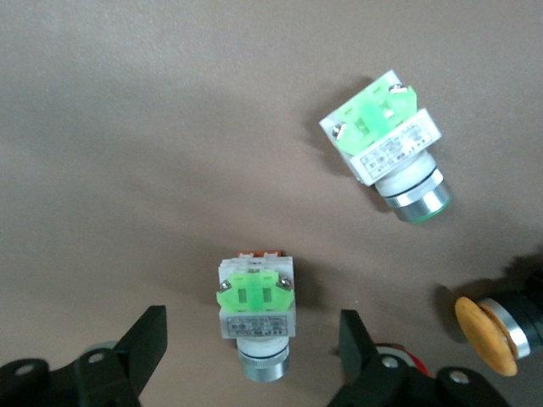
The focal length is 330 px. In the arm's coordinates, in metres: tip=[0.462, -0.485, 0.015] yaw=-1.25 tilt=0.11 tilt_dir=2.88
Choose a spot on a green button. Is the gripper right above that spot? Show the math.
Green button: at (254, 315)
Going straight down, the gripper lands at: (253, 331)
Offset right in the image ≈ 0.003 m
Offset up in the image ≈ 0.014 m
Image right, in the arm's axes = (cos(yaw), sin(yaw)) = (cos(-1.25), sin(-1.25)) = (0.315, -0.949)
Image up, in the arm's axes = (-sin(yaw), cos(yaw)) = (0.949, 0.315)
Move = offset right × image right + offset up × image up = 0.003 × (0.315, -0.949) + 0.014 × (0.949, 0.315) = (0.014, 0.002) m
Goal = tip + move = (0.462, -0.485) + (0.014, 0.002) = (0.476, -0.483) m
Distance to move = √(0.014² + 0.002²) = 0.014 m
Lined up (within 0.02 m)? 0.014 < 0.02, so yes
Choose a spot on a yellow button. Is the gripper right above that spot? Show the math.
Yellow button: at (488, 335)
Going straight down, the gripper lands at: (253, 331)
Offset right in the image ≈ 0.111 m
Offset up in the image ≈ 0.002 m
Image right, in the arm's axes = (cos(yaw), sin(yaw)) = (cos(-1.25), sin(-1.25)) = (0.315, -0.949)
Image up, in the arm's axes = (-sin(yaw), cos(yaw)) = (0.949, 0.315)
Move = offset right × image right + offset up × image up = 0.111 × (0.315, -0.949) + 0.002 × (0.949, 0.315) = (0.037, -0.105) m
Goal = tip + move = (0.462, -0.485) + (0.037, -0.105) = (0.499, -0.590) m
Distance to move = √(0.037² + (-0.105)²) = 0.111 m
Lined up (within 0.02 m)? 0.111 ≥ 0.02, so no
